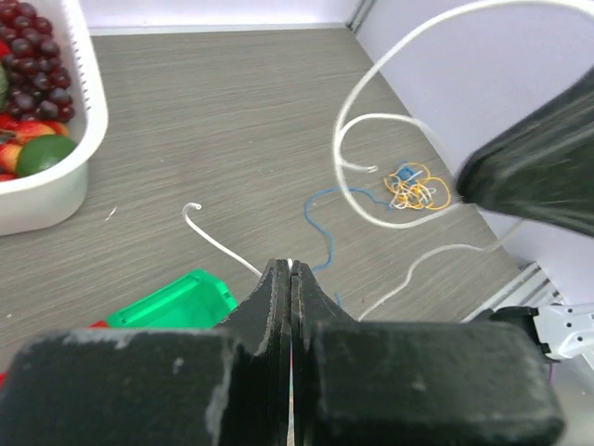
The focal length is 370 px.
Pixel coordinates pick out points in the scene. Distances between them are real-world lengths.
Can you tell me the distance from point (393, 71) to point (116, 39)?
606 millimetres

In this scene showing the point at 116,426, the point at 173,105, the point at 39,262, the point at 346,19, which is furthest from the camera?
the point at 346,19

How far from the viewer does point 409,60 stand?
2.803 feet

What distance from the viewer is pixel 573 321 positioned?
44.0 cm

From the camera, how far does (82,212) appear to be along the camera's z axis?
1.531ft

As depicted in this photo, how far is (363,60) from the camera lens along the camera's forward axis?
868mm

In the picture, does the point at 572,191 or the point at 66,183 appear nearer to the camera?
the point at 572,191

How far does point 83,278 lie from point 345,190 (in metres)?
0.42

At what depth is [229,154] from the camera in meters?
0.60

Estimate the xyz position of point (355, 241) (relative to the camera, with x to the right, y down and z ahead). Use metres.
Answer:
(0.096, 0.027, 0.616)

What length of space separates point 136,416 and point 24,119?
1.753ft

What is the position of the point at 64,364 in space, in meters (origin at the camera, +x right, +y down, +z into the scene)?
(-0.021, 0.012, 0.032)

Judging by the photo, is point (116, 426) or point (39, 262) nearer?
point (116, 426)

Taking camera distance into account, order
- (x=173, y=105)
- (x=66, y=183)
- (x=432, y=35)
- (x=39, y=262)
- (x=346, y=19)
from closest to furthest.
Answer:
(x=66, y=183), (x=39, y=262), (x=173, y=105), (x=432, y=35), (x=346, y=19)

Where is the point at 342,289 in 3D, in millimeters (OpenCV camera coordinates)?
(70, 100, 565)

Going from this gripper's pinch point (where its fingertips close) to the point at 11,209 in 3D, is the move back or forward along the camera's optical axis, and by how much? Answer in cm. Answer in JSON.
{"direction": "forward", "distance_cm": 21.0}

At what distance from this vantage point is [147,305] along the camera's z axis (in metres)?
0.42

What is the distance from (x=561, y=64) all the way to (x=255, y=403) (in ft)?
2.63

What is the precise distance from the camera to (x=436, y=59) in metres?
0.80

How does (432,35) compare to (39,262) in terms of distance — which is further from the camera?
(432,35)

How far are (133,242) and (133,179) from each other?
0.318 ft

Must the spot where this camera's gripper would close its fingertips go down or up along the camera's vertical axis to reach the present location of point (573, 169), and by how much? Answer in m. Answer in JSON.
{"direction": "up", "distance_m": 0.032}

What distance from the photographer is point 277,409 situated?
6.6 centimetres

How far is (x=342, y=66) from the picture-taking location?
0.82 metres

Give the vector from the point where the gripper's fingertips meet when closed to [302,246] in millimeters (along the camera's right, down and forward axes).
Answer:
(10, 16, 421)

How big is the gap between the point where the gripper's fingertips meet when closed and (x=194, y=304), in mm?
353

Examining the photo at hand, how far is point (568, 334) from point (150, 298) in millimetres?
503
